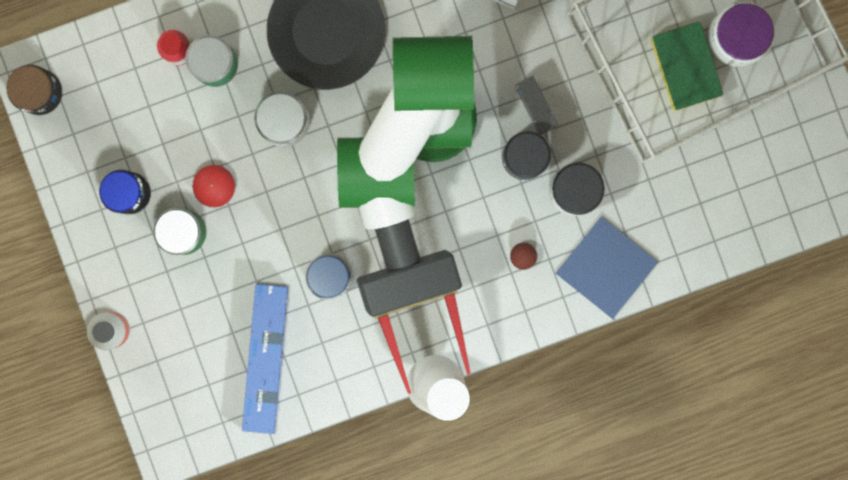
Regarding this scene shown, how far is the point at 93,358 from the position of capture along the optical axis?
4.81 meters

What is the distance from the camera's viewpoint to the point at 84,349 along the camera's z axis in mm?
4813

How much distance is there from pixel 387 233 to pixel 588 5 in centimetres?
48.1

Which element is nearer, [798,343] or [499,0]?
[499,0]

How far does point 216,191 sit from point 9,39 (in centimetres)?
99.8

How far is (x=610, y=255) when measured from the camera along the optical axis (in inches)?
157.64

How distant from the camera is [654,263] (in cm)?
400.4

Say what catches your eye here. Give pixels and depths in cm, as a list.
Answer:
- can (211,61): 388.8 cm
- jar (741,34): 391.0 cm

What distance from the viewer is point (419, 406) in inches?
152.93

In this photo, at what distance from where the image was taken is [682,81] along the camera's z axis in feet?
13.03

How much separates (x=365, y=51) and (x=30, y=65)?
478mm

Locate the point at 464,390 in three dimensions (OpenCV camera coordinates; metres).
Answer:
(0.055, 0.206, 3.812)

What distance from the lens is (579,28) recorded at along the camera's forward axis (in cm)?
401.1

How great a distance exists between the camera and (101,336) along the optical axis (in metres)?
3.90

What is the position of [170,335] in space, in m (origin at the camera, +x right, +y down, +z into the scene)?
(-0.365, 0.138, 4.010)

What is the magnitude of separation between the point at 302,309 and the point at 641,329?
0.98 m

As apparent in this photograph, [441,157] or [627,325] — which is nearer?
[441,157]
